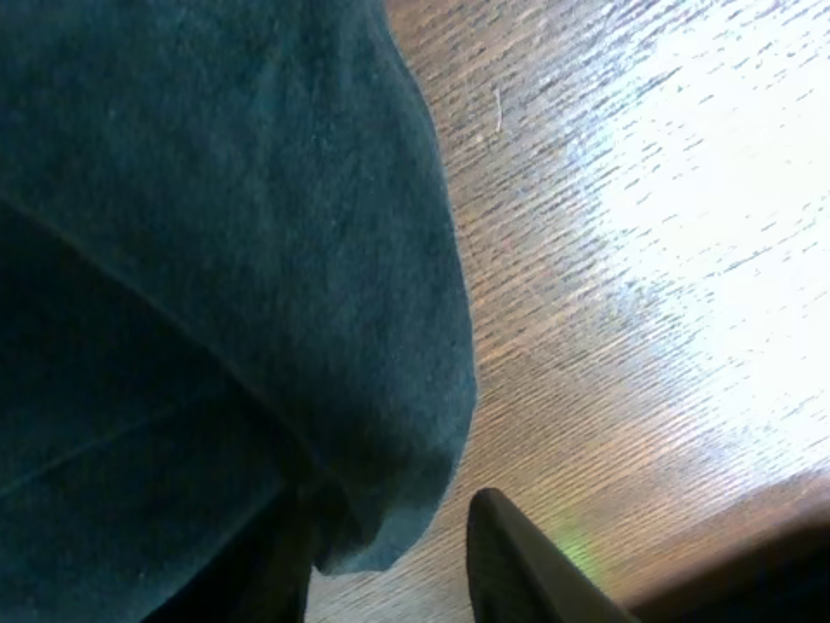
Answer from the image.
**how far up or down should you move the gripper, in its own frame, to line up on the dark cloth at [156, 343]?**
2.2 cm up

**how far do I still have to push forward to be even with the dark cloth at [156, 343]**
around 2.1 cm

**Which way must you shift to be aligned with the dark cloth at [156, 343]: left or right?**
left

